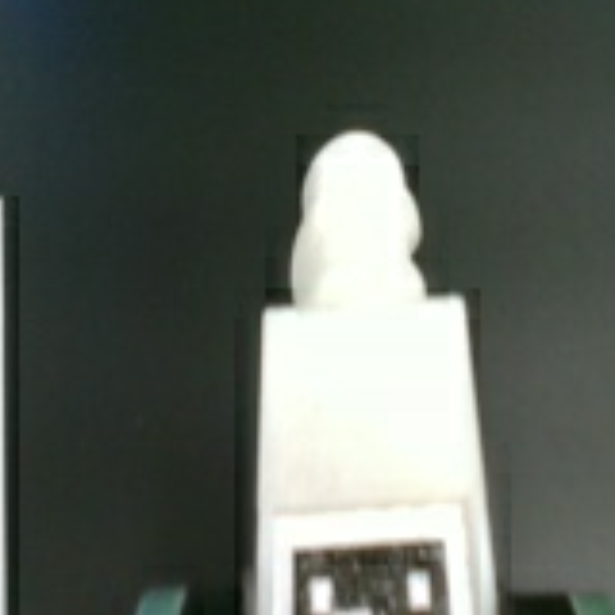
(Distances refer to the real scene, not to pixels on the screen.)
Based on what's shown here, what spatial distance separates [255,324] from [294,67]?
0.063 metres

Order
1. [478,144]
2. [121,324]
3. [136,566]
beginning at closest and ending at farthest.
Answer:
[136,566] < [121,324] < [478,144]

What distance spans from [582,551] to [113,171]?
153mm

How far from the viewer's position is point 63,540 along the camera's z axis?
0.516 ft

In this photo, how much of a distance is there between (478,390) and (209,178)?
92 mm

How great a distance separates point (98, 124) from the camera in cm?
20.5

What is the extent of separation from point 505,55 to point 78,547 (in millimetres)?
166

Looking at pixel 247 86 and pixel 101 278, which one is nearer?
pixel 101 278

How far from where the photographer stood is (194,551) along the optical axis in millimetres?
156

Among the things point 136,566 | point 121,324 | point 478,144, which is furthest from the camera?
point 478,144

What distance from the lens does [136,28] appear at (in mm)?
220

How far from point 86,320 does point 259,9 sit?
0.298 ft

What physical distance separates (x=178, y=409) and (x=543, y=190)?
12.2cm

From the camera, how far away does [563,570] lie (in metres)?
0.155

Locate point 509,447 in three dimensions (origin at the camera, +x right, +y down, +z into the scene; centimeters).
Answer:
(5.6, 2.2, 16.6)

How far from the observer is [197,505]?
16.0 cm

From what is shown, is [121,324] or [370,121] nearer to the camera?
[121,324]

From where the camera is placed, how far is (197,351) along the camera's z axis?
0.176 meters

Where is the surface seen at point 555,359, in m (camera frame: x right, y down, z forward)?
(0.073, 0.009, 0.175)

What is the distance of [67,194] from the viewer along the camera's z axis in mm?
195

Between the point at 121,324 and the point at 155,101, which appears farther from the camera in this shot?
the point at 155,101

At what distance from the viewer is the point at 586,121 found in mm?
207

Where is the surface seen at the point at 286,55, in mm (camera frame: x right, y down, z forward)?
(-7, -50, 217)
